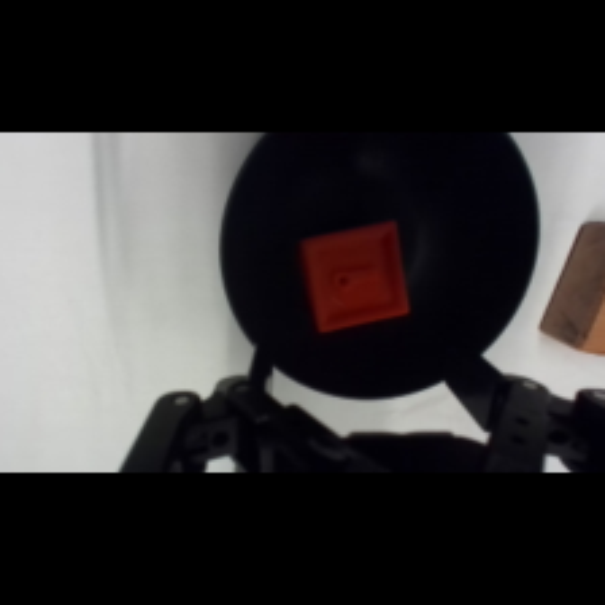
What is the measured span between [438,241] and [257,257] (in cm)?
12.7

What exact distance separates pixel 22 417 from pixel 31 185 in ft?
0.588

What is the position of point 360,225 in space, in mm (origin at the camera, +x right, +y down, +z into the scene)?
(40, -57, 229)

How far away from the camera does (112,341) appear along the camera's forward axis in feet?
0.807

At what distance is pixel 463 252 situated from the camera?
222 millimetres

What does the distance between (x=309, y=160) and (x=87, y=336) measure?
0.205 meters

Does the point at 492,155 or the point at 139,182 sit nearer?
the point at 492,155

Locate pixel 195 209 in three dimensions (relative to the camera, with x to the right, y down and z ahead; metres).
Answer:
(-0.074, -0.067, 0.224)

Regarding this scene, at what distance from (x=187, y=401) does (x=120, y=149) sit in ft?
0.627

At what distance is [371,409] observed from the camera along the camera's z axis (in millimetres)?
274

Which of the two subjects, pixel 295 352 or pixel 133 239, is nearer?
pixel 295 352

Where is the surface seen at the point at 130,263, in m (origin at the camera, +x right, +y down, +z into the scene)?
(-0.122, -0.031, 0.231)

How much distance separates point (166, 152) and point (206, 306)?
4.19 inches

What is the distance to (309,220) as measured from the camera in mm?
226

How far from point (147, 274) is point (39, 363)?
0.366ft

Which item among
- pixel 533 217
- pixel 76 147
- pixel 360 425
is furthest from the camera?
pixel 360 425

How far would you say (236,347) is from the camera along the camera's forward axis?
25.2 centimetres

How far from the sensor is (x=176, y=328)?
0.246 metres

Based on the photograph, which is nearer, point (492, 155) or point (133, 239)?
point (492, 155)

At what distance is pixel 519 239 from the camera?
0.189m

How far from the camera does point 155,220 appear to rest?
224mm

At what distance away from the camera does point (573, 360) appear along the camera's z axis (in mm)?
272

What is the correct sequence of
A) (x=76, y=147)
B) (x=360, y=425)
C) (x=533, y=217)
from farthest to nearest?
(x=360, y=425), (x=76, y=147), (x=533, y=217)
